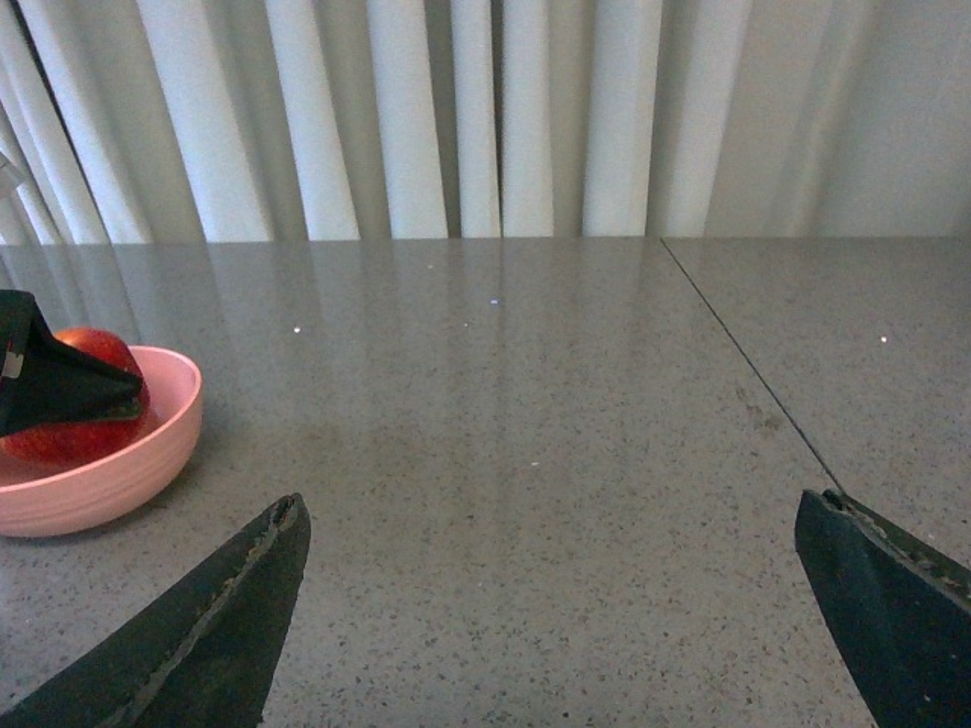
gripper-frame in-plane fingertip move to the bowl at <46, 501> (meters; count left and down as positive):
(0.208, 0.117)
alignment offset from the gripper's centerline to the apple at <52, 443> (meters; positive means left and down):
(0.232, 0.117)
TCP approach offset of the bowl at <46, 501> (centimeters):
12.9
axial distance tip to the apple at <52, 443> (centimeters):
17.1
